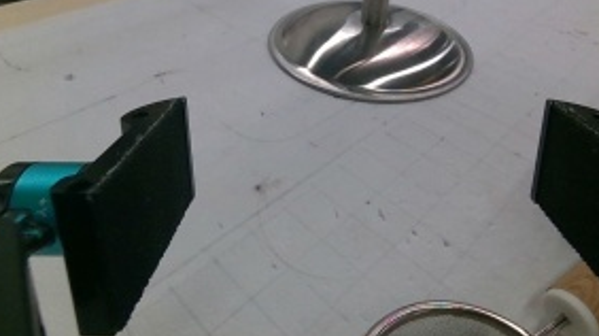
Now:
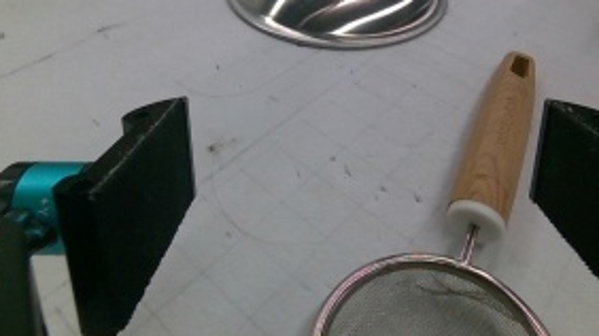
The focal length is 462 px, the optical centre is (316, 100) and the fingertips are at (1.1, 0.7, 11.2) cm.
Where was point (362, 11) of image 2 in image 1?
[393, 67]
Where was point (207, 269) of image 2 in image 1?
[255, 296]
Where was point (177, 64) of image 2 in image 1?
[226, 110]
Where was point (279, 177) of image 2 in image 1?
[319, 217]
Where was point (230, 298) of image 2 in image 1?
[276, 324]
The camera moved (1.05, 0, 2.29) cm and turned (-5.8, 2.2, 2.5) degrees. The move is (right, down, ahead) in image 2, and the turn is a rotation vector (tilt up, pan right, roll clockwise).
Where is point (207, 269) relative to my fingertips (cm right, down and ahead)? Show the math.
In image 1: (255, 296)
Lens distortion: small
With the camera's turn undone = (255, 296) rotated by (5.8, -2.2, -2.5) degrees = (247, 247)
Disparity in x = 247 - 207 = 40 px
Pixels from centre = 247 - 316 = -69 px
Depth = (focal length * move right - pixels from centre * move ahead) / disparity = (462 * 1.05 - (-69) * 2.29) / 40 = (485.1 - (-158.01)) / 40 = 643.11 / 40 = 16.1 cm
Right of the camera = (x - centre x) * depth / focal length = (207 - 316) * 16.1 / 462 = -3.8 cm
Down from the camera = (y - centre y) * depth / focal length = (269 - 100) * 16.1 / 462 = 5.9 cm
From the fingertips = (right, down, depth) - fingertips = (-3.8, 5.9, 16.1) - (1.1, 0.7, 11.2) = (-4.9, 5.2, 4.9) cm
Between the fingers? no
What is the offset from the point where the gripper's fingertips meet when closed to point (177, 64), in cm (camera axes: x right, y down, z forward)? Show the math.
In image 1: (226, 110)
Lens distortion: small
With the camera's turn undone = (226, 110) rotated by (5.8, -2.2, -2.5) degrees = (207, 67)
Disparity in x = 207 - 177 = 30 px
Pixels from centre = 207 - 316 = -109 px
Depth = (focal length * move right - pixels from centre * move ahead) / disparity = (462 * 1.05 - (-109) * 2.29) / 30 = (485.1 - (-249.61)) / 30 = 734.71 / 30 = 24.5 cm
Right of the camera = (x - centre x) * depth / focal length = (177 - 316) * 24.5 / 462 = -7.4 cm
Down from the camera = (y - centre y) * depth / focal length = (64 - 100) * 24.5 / 462 = -1.9 cm
From the fingertips = (right, down, depth) - fingertips = (-7.4, -1.9, 24.5) - (1.1, 0.7, 11.2) = (-8.5, -2.6, 13.3) cm
Between the fingers? no
